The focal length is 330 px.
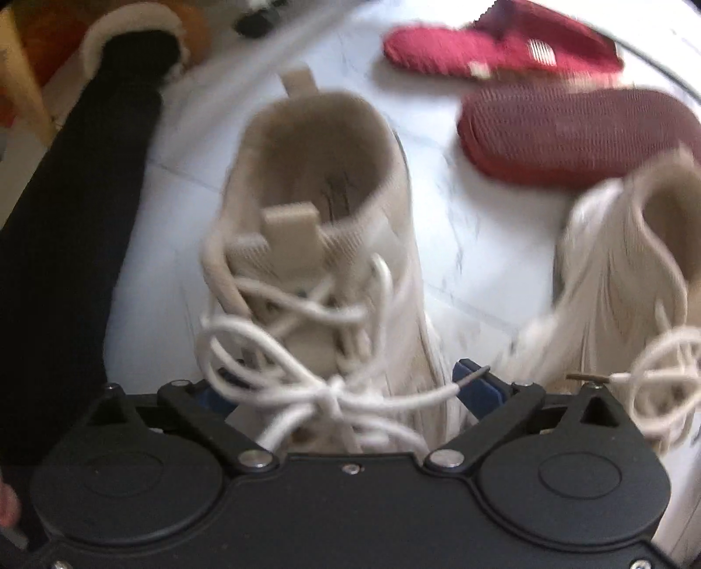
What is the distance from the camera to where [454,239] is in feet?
0.685

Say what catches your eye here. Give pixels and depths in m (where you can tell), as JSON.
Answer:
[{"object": "matching sneaker", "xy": [622, 272], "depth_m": 0.115}, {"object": "cream laced sneaker", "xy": [324, 210]}]

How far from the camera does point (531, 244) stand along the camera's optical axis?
0.200 meters

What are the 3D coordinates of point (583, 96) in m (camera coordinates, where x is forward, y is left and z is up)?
(0.178, -0.187, 0.156)

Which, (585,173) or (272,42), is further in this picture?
(272,42)

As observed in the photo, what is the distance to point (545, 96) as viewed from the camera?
0.188 metres

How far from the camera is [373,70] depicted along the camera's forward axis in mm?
259

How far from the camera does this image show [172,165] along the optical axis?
262mm

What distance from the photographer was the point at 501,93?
0.653ft

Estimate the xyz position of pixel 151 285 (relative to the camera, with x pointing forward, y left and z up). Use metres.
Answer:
(0.231, 0.163, 0.003)

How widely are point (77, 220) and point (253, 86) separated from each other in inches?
8.36

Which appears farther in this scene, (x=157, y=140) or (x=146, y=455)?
(x=157, y=140)

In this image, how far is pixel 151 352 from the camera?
0.711ft

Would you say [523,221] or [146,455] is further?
[523,221]

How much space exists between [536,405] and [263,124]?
6.12 inches

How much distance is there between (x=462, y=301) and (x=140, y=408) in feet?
0.595

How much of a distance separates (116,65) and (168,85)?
82 millimetres

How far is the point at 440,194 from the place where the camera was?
0.218 m
